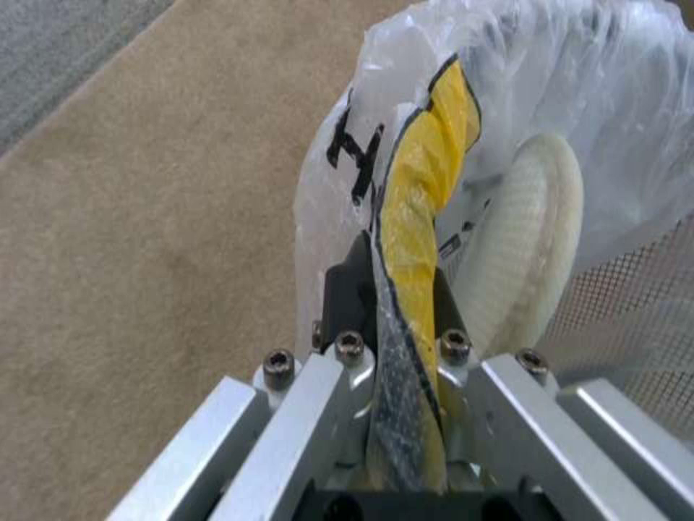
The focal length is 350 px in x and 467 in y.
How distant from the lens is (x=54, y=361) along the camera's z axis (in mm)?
335

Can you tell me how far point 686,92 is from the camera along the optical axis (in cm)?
14.7

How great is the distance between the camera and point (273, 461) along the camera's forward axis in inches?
2.59

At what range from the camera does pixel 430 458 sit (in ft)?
0.30

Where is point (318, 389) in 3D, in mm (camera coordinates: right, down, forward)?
(-7, 22, 81)

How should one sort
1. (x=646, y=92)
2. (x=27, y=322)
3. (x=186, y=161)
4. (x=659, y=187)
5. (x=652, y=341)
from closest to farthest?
(x=646, y=92), (x=659, y=187), (x=652, y=341), (x=27, y=322), (x=186, y=161)

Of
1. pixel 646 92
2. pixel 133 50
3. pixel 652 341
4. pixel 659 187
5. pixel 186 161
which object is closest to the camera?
pixel 646 92

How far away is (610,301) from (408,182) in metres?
0.18

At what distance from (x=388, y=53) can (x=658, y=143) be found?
0.13m

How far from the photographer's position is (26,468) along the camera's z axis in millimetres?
301

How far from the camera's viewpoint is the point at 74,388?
12.97 inches

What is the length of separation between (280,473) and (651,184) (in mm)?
197

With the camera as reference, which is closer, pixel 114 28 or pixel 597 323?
pixel 597 323

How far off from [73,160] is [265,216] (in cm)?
23.4

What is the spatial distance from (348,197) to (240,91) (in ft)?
1.41

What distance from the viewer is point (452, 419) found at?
9.4 centimetres

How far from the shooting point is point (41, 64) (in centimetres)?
46.4

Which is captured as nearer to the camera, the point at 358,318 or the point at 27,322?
the point at 358,318

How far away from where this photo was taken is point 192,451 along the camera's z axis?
7.0cm

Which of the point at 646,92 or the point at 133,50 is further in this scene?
the point at 133,50

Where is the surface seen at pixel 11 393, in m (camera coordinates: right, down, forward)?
(-0.311, 0.091, 0.318)

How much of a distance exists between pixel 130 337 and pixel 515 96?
1.246 feet

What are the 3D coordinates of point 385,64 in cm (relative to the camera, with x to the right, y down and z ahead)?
(1.4, -5.5, 12.9)
